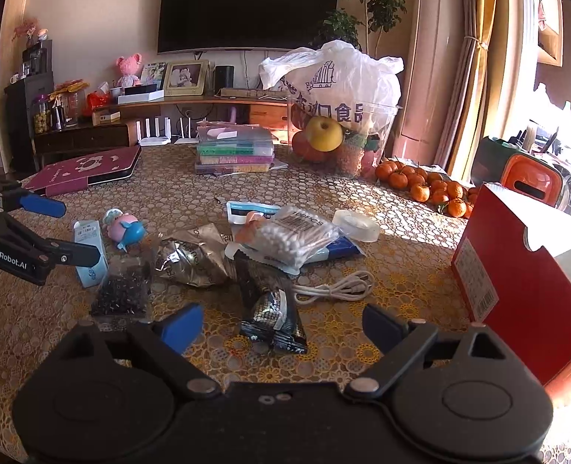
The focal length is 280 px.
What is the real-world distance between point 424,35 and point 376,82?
129.5 centimetres

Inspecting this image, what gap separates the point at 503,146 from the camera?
391 mm

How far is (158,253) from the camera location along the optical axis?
0.676 feet

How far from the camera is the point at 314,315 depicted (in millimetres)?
215

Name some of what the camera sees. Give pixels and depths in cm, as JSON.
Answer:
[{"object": "dark television", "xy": [250, 17], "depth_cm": 136.2}, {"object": "pink plush toy", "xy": [127, 68], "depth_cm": 152.4}]

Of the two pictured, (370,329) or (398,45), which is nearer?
(370,329)

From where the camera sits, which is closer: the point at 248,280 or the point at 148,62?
the point at 248,280

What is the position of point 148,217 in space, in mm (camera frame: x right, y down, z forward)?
(-171, -19, 316)

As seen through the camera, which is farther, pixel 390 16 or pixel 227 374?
pixel 390 16

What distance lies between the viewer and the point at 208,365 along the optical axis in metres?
0.166

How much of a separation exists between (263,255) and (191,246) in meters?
0.066

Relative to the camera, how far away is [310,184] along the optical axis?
1.456 ft

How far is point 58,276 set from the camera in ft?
0.690

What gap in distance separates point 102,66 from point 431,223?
7.987 feet

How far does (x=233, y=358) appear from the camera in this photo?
0.174 meters

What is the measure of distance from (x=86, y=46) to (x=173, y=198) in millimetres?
2350

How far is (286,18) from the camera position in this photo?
4.443 ft

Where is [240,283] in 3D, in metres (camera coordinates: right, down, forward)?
(-0.034, 0.038, 0.202)
